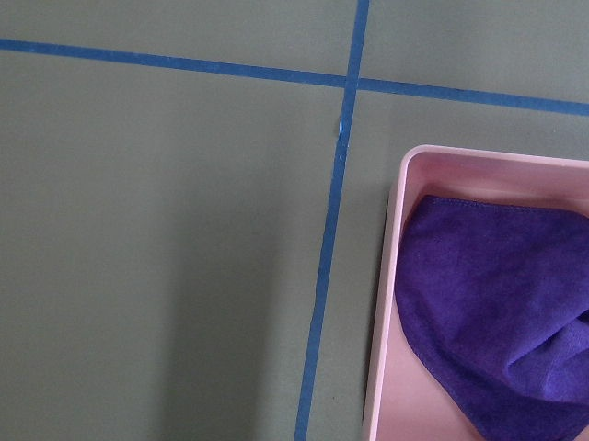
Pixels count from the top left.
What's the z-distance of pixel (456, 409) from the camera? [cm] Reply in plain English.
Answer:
The depth is 34.9 cm.
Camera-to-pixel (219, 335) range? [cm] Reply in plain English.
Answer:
36.5 cm from the camera.
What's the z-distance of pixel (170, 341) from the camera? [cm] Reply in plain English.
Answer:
Depth: 36.8 cm.
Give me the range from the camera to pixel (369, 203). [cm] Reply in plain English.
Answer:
About 35.8 cm from the camera.
